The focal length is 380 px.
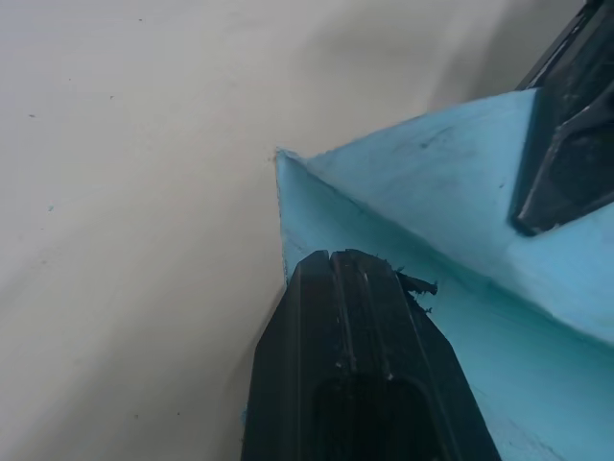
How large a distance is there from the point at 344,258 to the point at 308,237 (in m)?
0.022

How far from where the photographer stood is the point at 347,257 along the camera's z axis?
7.7 centimetres

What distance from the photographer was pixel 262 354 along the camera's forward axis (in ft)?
0.215

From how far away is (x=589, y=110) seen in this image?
73 millimetres

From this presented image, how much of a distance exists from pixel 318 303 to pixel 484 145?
4.8cm

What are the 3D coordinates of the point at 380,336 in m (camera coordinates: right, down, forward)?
(0.012, 0.017, 0.060)

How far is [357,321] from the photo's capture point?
0.062 meters

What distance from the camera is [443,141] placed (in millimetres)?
79

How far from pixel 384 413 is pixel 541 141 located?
6.0 cm

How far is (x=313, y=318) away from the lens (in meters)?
0.063

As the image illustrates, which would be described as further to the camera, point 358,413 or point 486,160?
point 486,160

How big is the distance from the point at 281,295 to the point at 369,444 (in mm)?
53

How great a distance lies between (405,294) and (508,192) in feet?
0.098

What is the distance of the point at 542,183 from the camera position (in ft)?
0.236

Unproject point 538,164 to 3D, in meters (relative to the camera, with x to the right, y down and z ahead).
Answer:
(0.045, -0.013, 0.073)

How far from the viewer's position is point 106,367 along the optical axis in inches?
4.09

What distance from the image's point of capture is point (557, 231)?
7.4 centimetres

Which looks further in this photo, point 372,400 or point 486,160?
point 486,160

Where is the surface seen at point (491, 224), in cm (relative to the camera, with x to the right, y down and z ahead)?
(3.7, -0.1, 7.6)
